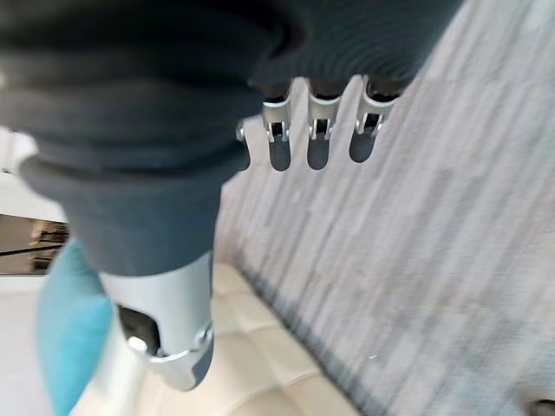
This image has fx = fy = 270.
- What's the camera depth reading for the spot at pixel (437, 367)?
- I'd estimate 22.5 inches.
- Give me the depth of the spot at pixel (169, 83).
- That's 1.7 inches.
- Next, the distance between the spot at pixel (524, 108) and the spot at pixel (437, 367).
- Straight line: 21.3 inches.
- Does the spot at pixel (236, 120) lie beyond 1 inch of the camera? True or false?
- true
